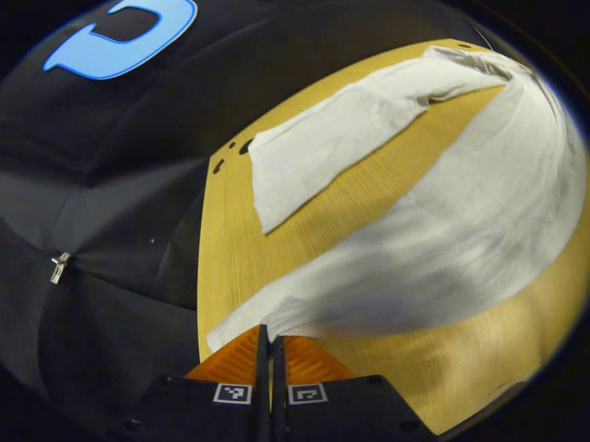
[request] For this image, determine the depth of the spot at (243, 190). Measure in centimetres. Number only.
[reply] 36.7
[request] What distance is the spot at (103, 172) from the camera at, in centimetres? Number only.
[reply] 41.1
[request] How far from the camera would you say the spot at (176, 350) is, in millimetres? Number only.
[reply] 490
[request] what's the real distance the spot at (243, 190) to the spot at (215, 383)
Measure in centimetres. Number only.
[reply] 33.9
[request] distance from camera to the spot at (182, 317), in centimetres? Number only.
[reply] 54.8
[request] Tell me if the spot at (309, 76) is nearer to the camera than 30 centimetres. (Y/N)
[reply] N
